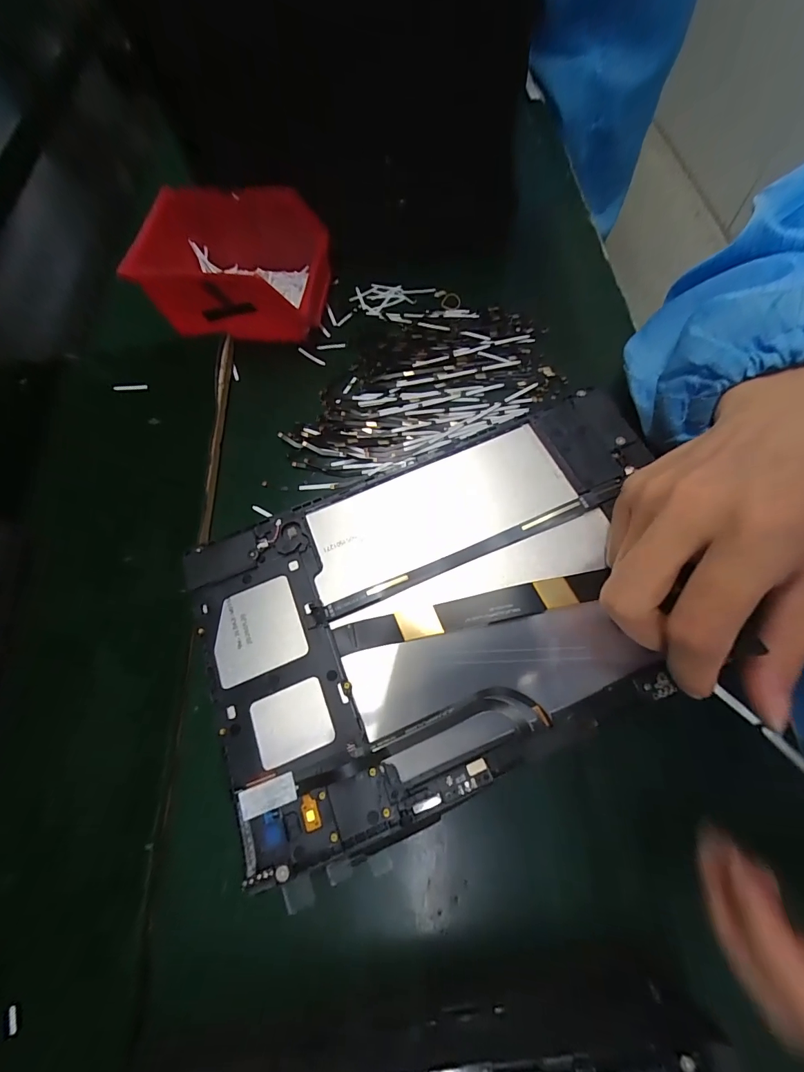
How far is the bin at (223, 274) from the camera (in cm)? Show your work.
Edge pixels: (116, 270), (331, 270)
True size ≈ 18.4 cm
Size in pixels = 331 − 116 = 215 px
Focal length ≈ 400 px
Depth = focal length × true size ÷ size in pixels = 400 × 18.4 ÷ 215 = 34.2 cm
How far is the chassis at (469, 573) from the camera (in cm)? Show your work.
Edge pixels: (200, 640), (652, 454)
True size ≈ 22.6 cm
Size in pixels = √((652 − 200)² + (640 − 454)²) = 489 px
Depth = focal length × true size ÷ size in pixels = 400 × 22.6 ÷ 489 = 18.5 cm
